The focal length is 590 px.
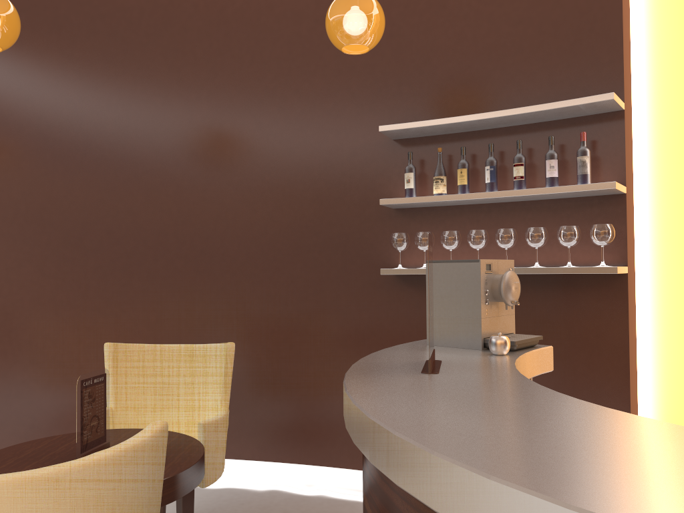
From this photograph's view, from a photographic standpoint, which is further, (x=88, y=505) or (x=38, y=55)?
(x=38, y=55)

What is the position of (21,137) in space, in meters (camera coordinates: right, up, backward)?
(-2.35, 0.87, -4.34)

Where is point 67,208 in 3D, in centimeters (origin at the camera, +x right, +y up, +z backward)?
(-200, 35, -431)

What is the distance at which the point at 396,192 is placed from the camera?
12.5ft

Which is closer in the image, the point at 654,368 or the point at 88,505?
the point at 88,505

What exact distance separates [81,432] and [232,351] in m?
1.05

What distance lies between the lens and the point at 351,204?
3910 millimetres

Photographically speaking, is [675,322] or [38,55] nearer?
[675,322]

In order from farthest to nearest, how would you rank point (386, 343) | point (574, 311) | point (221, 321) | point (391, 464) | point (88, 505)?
point (221, 321), point (386, 343), point (574, 311), point (88, 505), point (391, 464)

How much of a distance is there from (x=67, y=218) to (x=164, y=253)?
30.7 inches

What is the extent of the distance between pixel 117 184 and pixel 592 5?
328 centimetres

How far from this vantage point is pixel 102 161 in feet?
14.1

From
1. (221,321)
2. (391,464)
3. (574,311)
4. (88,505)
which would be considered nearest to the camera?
(391,464)

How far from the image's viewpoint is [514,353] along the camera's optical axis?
84.0 inches

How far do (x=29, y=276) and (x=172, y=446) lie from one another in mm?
2509

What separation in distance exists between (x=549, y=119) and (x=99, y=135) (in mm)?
3087

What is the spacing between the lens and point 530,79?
3.43 metres

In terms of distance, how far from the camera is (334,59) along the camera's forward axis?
3973 millimetres

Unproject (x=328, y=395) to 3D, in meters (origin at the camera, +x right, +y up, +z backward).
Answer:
(-0.09, -0.93, -3.94)

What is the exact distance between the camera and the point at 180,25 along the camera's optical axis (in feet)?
13.9

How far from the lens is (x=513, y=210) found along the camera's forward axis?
136 inches

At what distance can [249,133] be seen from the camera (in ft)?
13.5

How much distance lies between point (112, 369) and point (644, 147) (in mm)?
3503
